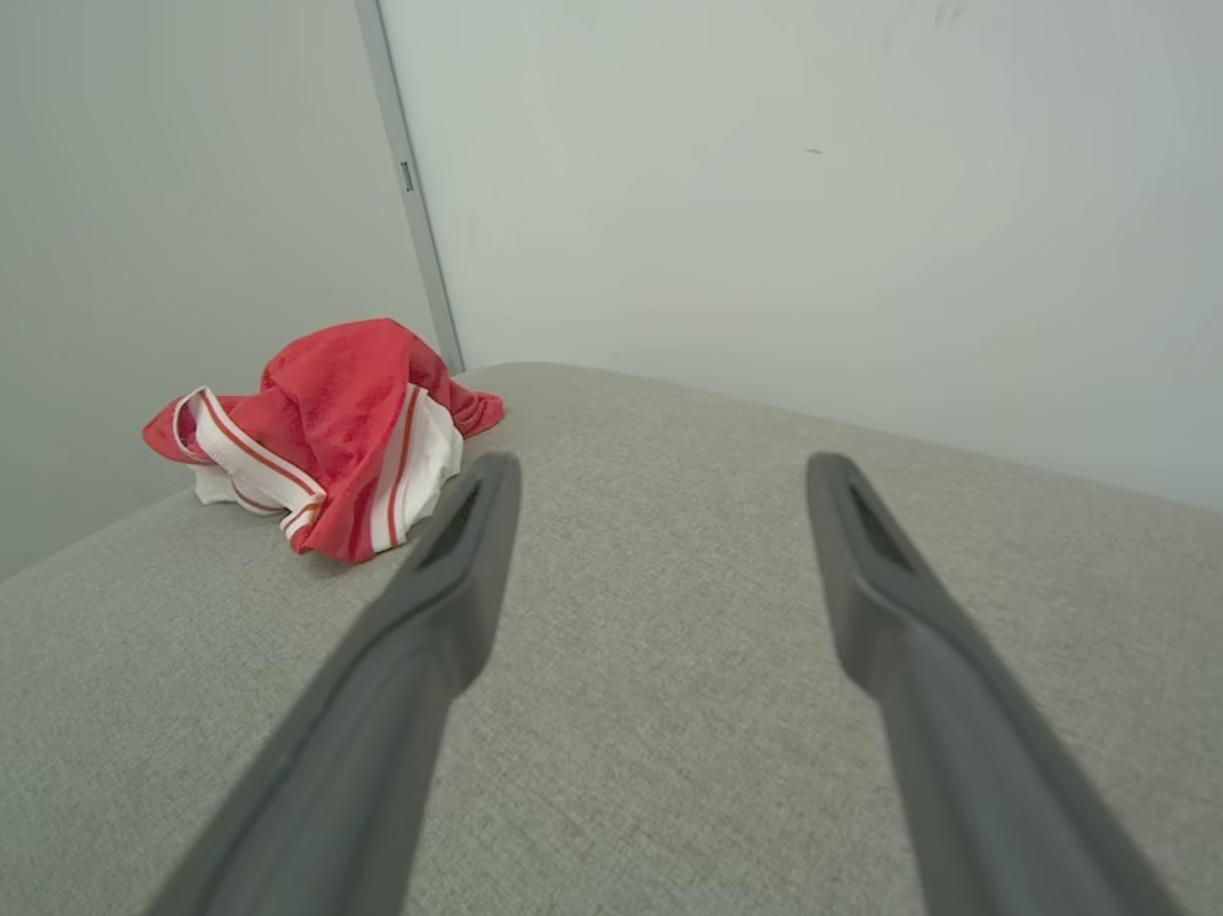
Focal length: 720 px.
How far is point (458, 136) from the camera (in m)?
0.883
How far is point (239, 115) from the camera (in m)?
0.780
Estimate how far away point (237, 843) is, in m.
0.056
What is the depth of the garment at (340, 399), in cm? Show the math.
Actual size ≈ 14.2 cm
Opposite edges: (252, 511), (400, 325)
Size in the image = sqrt((400 - 252)^2 + (511 - 325)^2) = 238 px
Distance from the camera = focal length * actual size / size in the image = 720 * 14.2 / 238 = 43.0 cm
